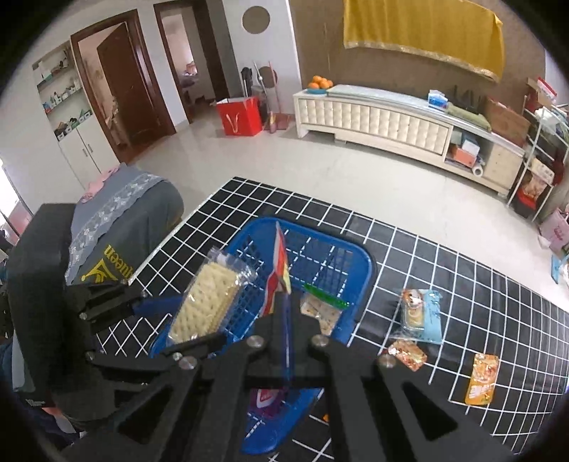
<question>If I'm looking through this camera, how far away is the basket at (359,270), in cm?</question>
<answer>Approximately 25.3 centimeters</answer>
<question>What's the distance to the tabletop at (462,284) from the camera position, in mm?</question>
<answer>Approximately 312 millimeters</answer>
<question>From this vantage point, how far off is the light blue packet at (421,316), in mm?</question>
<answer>Approximately 266 millimeters</answer>
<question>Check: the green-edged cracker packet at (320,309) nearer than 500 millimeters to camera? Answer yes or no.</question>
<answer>Yes</answer>
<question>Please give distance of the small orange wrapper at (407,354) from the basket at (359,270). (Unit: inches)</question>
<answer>Approximately 6.6 inches</answer>
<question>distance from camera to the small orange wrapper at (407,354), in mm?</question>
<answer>Approximately 263 millimeters</answer>
